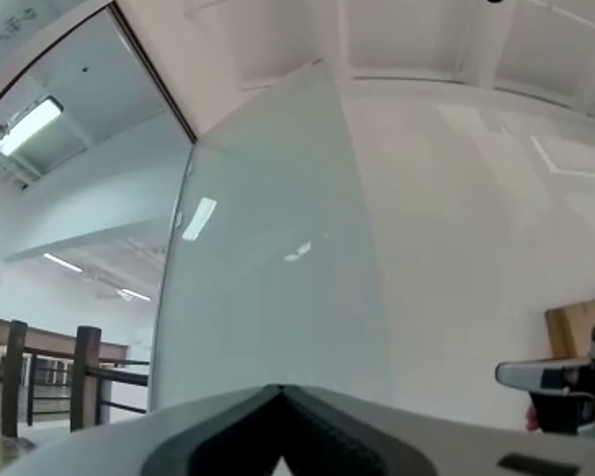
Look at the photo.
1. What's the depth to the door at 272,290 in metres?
0.66 m.
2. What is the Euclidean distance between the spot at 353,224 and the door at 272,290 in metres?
0.28 m.
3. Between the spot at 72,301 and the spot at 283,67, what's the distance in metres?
5.44 m.
